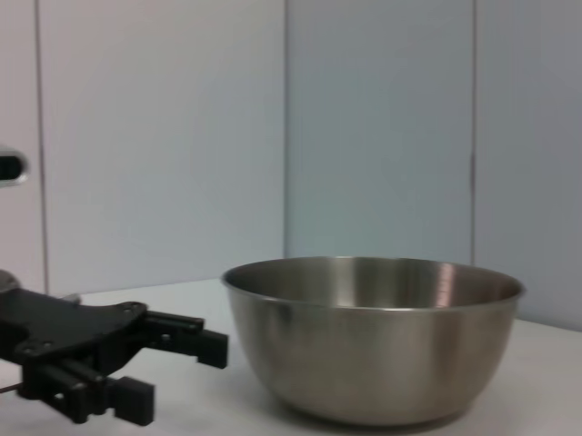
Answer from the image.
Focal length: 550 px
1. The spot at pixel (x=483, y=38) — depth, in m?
0.700 m
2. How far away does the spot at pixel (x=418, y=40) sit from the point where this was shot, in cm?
77.5 cm
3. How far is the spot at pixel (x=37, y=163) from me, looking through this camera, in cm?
75.1 cm
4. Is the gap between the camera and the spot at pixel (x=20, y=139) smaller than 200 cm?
Yes
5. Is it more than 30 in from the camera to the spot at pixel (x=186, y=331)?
No
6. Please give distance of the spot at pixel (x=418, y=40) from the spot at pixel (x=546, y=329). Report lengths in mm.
418 mm
